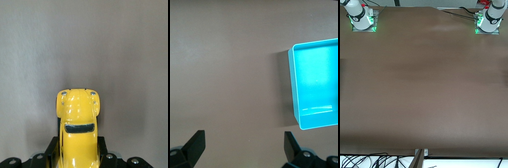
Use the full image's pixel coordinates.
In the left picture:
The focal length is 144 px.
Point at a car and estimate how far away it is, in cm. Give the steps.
Pixel: (77, 129)
Edge pixels: (58, 132), (97, 132)
Size in pixels = 97 - 58 = 39 px
True size ≈ 3.9 cm
Distance = focal length * true size / size in pixels = 144 * 3.9 / 39 = 14.4 cm
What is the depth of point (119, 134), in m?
0.182
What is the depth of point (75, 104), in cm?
13.9
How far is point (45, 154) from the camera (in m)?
0.120
